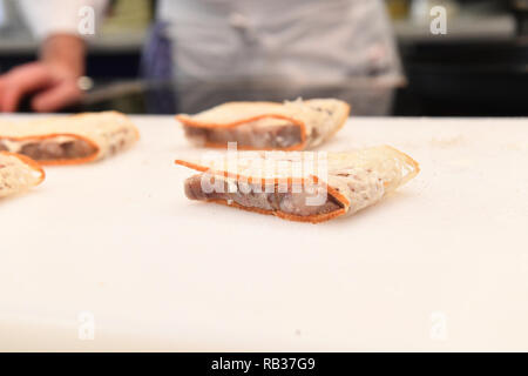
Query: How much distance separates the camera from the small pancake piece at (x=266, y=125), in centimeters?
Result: 48.1
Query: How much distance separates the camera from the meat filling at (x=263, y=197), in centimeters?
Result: 38.0
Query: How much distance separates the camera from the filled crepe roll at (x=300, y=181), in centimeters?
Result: 36.1
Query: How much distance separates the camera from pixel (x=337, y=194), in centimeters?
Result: 36.0
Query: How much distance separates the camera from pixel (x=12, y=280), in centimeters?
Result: 33.0
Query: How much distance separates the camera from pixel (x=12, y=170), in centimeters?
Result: 40.9
